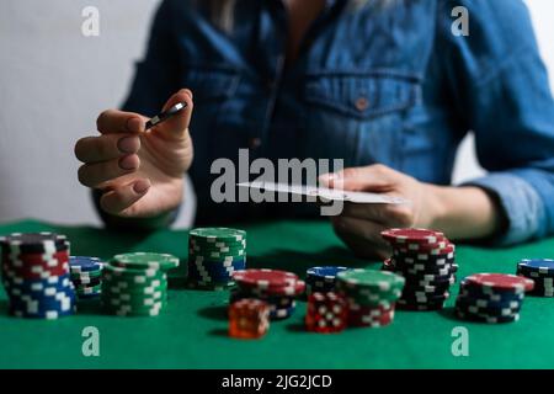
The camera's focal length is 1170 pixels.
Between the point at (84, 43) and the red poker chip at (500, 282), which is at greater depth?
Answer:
The point at (84, 43).
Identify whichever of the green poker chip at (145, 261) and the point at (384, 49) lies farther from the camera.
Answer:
The point at (384, 49).
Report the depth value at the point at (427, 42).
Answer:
103 cm.
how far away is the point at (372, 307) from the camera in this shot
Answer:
66 cm.
